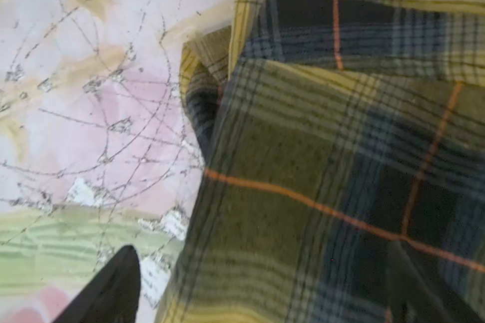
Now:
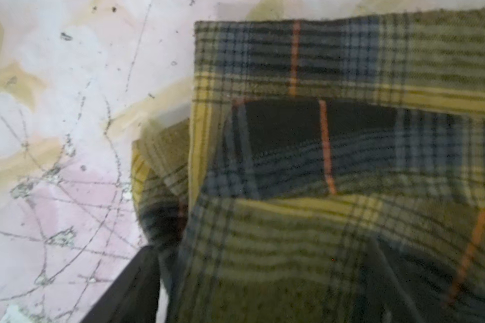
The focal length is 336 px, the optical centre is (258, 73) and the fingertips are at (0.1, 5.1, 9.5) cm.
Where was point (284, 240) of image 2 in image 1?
[300, 98]
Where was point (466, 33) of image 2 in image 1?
out of view
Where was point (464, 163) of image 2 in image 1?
[446, 50]
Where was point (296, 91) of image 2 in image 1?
out of view
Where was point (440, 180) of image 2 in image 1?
[427, 64]
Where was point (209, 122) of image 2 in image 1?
[246, 16]
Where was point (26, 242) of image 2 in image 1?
[92, 128]
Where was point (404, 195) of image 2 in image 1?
[397, 75]
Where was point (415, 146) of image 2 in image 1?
[408, 37]
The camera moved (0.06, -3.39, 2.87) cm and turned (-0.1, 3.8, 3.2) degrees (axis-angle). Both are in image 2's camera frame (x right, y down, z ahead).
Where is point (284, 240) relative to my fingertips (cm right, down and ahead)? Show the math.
In image 1: (300, 98)
Lens distortion: small
Without the rotation = (300, 98) rotated by (0.1, -3.8, -3.2) degrees = (279, 96)
Parallax in y = 96 - 240 = -144 px
Pixels from centre = 96 - 73 = 23 px
Depth = (focal length × move down - pixels from centre × move ahead) / parallax = (336 × (-3.39) - 23 × 2.87) / (-144) = (-1139.04 - 66.01) / (-144) = -1205.05 / (-144) = 8.4 cm
Right of the camera ≈ 0.6 cm
Down from the camera ≈ 3.9 cm
From the fingertips = (right, down, depth) - fingertips = (0.6, 3.9, 8.4) - (0.1, 5.1, 9.5) = (0.5, -1.2, -1.1) cm
If I closed now, would that point be between the fingertips? maybe
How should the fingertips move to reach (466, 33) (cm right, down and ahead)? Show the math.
In image 1: out of view, so can't triangulate
Depth by eye ≈ 9.7 cm
Right of the camera = (x - centre x) × depth / focal length = (466 - 258) × 9.7 / 336 = 6.0 cm
Down from the camera = (y - centre y) × depth / focal length = (33 - 73) × 9.7 / 336 = -1.2 cm
From the fingertips = (right, down, depth) - fingertips = (6.0, -1.2, 9.7) - (0.1, 5.1, 9.5) = (5.9, -6.3, 0.2) cm
If I closed now, would that point be between the fingertips? no
